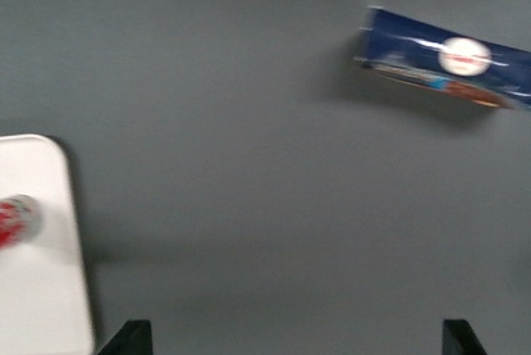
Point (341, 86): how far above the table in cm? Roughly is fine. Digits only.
0

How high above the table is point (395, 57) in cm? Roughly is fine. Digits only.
12

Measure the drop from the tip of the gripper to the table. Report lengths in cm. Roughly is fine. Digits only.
37

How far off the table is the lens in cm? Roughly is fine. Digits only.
52

